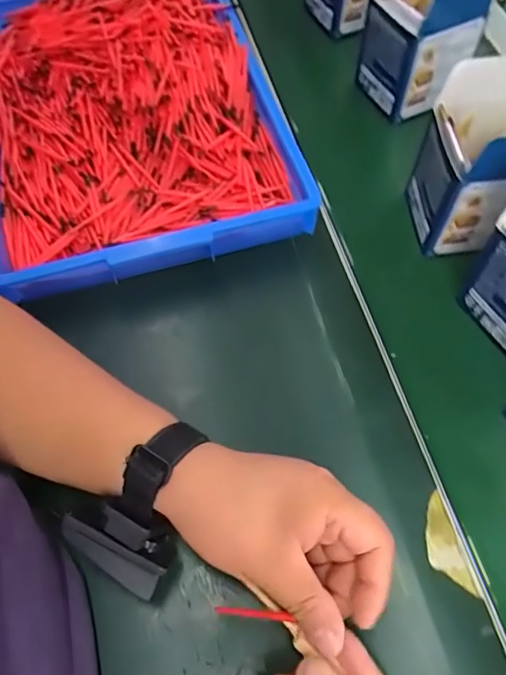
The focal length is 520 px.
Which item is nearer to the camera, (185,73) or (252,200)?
(252,200)

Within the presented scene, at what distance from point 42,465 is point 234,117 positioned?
38.3 centimetres

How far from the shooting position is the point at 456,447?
0.568m

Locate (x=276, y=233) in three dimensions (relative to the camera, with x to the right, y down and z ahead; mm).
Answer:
(20, -92, 471)

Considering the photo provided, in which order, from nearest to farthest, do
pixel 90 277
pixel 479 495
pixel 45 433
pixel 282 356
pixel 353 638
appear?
pixel 353 638 → pixel 45 433 → pixel 90 277 → pixel 282 356 → pixel 479 495

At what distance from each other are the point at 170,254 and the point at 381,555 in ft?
0.954

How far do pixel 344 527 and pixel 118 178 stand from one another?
387 millimetres

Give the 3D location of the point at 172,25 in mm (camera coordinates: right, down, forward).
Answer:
(-86, -325, 557)

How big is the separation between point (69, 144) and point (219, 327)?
227 mm

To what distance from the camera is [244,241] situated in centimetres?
46.4

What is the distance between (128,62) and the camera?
527 mm

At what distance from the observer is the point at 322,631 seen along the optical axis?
0.263 metres

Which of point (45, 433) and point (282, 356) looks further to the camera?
point (282, 356)

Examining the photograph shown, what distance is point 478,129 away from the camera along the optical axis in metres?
0.451

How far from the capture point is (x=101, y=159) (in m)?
0.504

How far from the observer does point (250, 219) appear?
0.438 meters

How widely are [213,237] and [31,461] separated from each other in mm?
231

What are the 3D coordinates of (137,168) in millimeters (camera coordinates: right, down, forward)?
(-112, -162, 503)

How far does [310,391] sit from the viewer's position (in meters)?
0.501

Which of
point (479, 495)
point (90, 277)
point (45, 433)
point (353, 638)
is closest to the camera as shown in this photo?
point (353, 638)

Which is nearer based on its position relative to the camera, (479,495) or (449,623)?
(449,623)

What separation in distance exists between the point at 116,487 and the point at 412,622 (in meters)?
0.213

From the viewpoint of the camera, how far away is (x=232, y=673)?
319 mm
